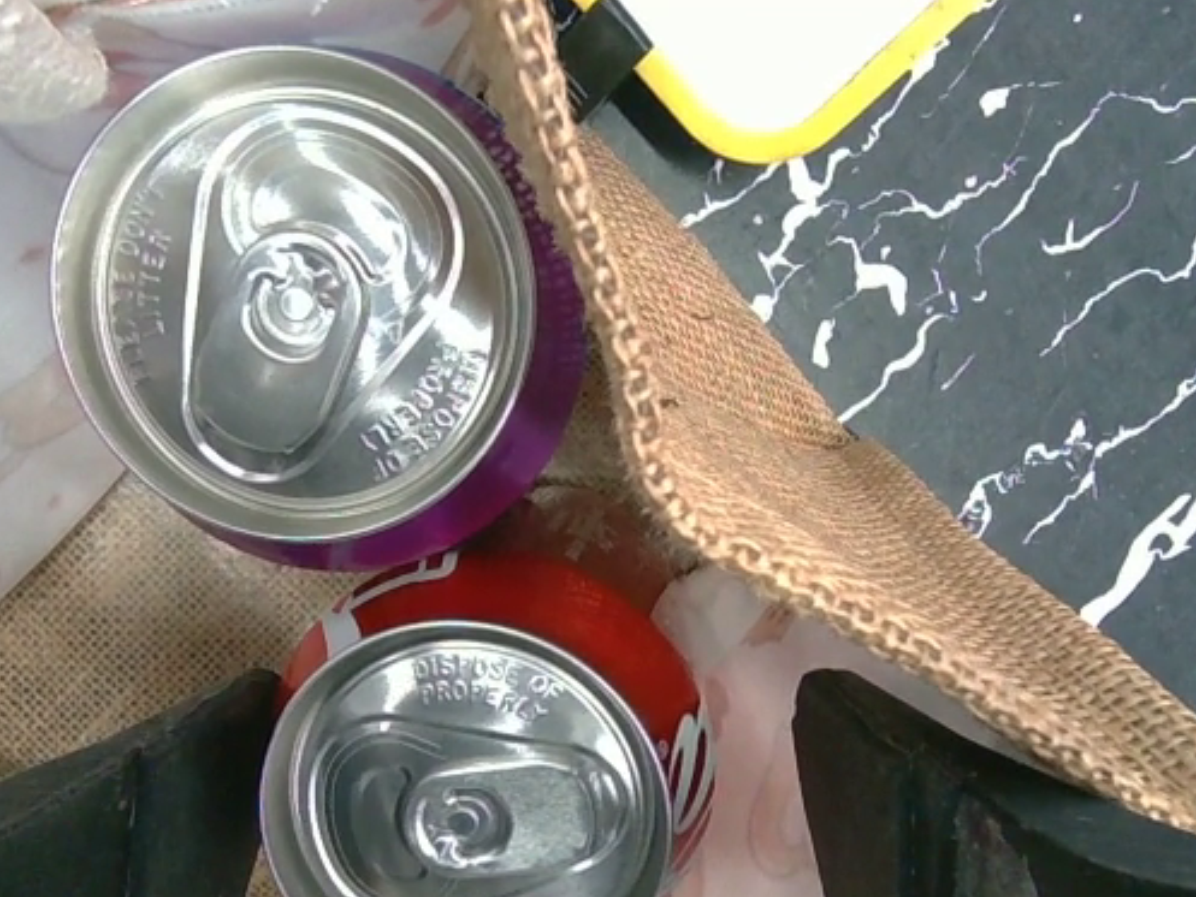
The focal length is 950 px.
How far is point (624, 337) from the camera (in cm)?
8.1
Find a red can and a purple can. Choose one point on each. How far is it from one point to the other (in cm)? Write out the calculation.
Red can: pixel (605, 643), depth ≈ 12.4 cm
Purple can: pixel (316, 304), depth ≈ 10.5 cm
Offset in the image plane ≈ 5.1 cm
Depth offset = 12.4 - 10.5 = 1.9 cm
Total distance = sqrt(offset in the image plane^2 + depth offset^2) = sqrt(5.1^2 + 1.9^2) = 5.4 cm
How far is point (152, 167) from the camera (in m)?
0.10
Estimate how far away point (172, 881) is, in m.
0.11
